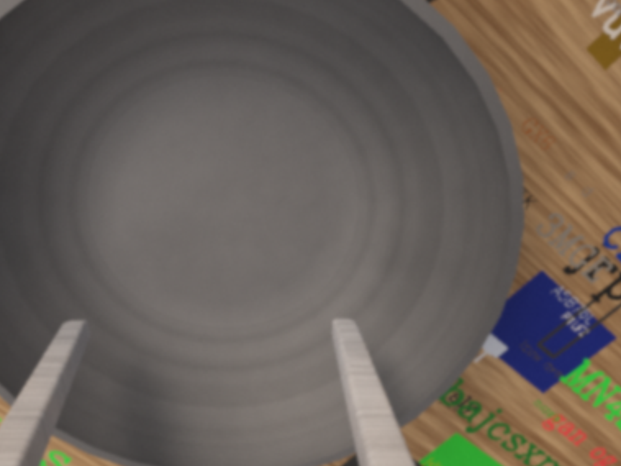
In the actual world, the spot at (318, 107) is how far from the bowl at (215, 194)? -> 3.8 centimetres
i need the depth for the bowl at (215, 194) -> 16.1 centimetres
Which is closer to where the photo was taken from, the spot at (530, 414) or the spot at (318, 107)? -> the spot at (318, 107)
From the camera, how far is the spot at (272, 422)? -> 17.4 centimetres
